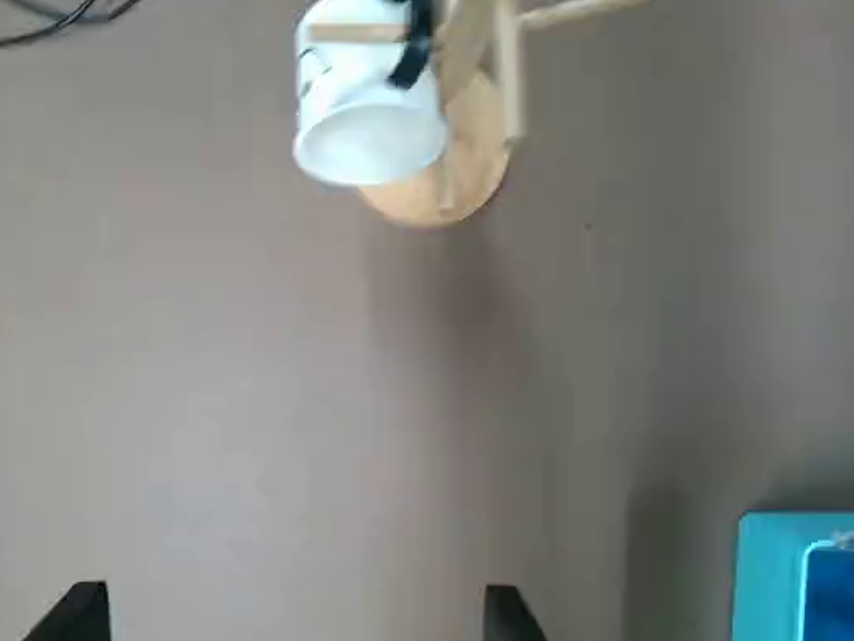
Q1. Should the end effector go left or right so it's aligned with the white mug @ [370, 132]? Reply in plain English.
A1. That's right.

Q2. Along the gripper's pointing direction, how far is the fingertip plane from the white mug @ [370, 132], in centimeters? Reply in plain English.
A2. Something like 25.8 centimeters.

Q3. In this wrist-cam shot, should you move up or down to point straight at the white mug @ [370, 132]? Reply in plain English.
A3. Up, in the camera frame.

